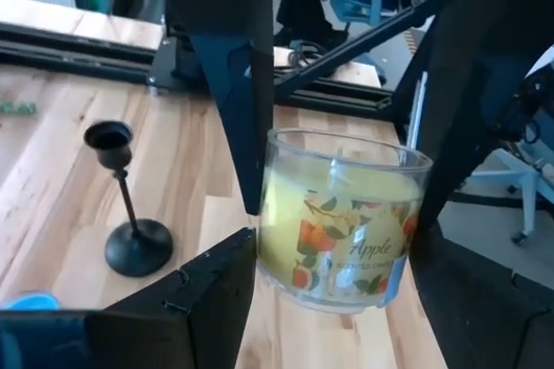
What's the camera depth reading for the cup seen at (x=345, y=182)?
0.086 metres

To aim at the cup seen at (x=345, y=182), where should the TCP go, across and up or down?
right by 0.000 metres; up by 0.028 metres

